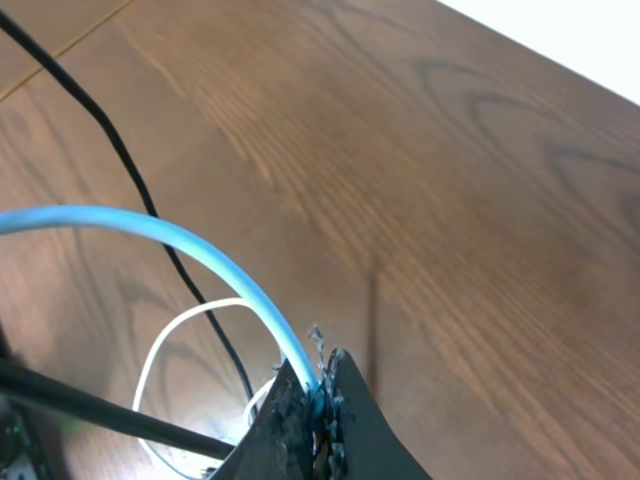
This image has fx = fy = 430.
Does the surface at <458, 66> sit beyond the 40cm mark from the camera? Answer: Yes.
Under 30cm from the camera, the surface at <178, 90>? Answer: No.
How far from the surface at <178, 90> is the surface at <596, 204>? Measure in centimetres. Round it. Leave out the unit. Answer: 57
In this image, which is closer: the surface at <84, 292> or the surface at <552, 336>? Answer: surface at <552, 336>
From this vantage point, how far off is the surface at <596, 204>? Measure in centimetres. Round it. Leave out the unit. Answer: 44
